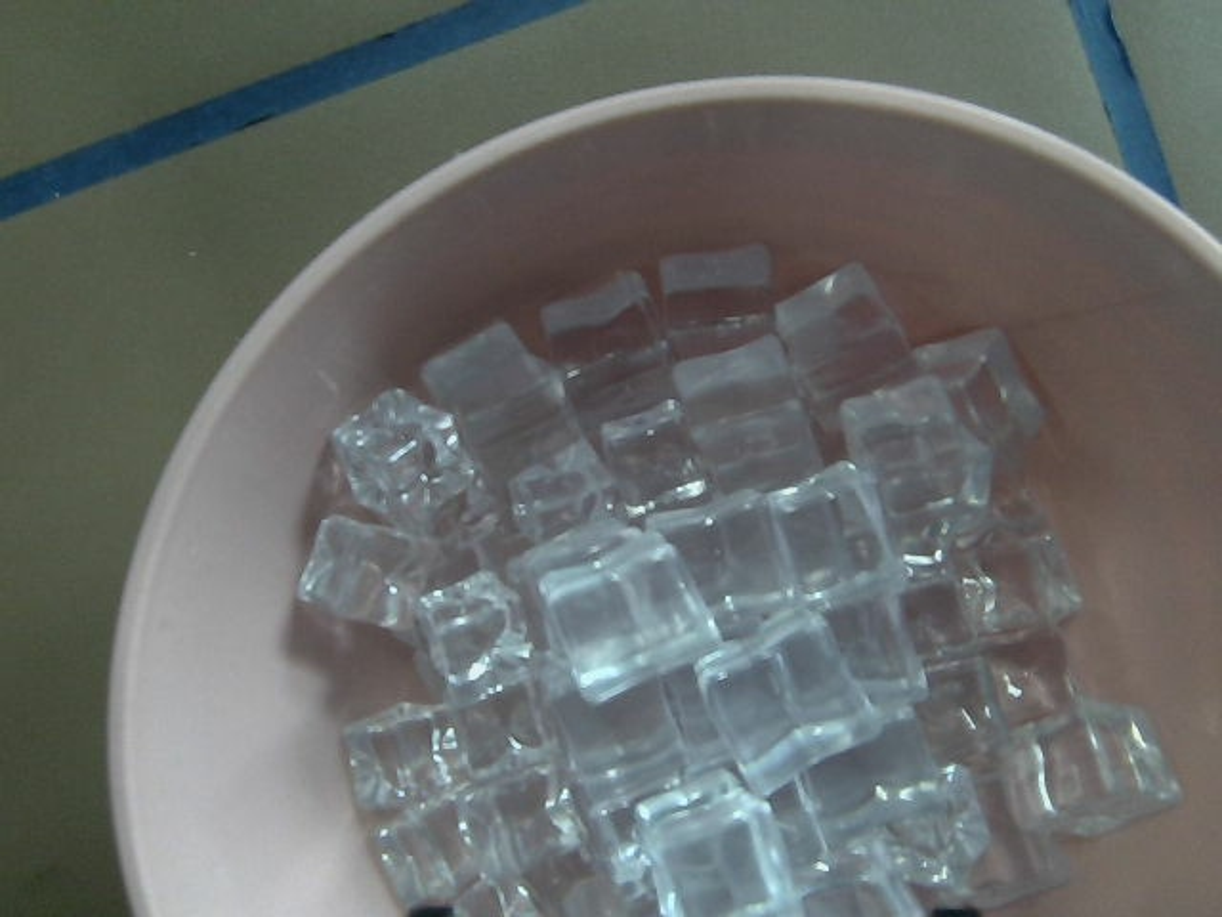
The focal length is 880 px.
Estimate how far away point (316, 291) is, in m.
0.133
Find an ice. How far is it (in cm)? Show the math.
Position in the image: (787, 669)
Edges: (720, 733), (845, 664)
Span in the image = sqrt((845 - 720)^2 + (733 - 664)^2) = 143 px
Physical span: about 2.7 cm
Depth = focal length * physical span / span in the image = 880 * 2.7 / 143 = 16.6 cm
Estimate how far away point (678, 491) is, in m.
0.177
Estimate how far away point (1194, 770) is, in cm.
17.1
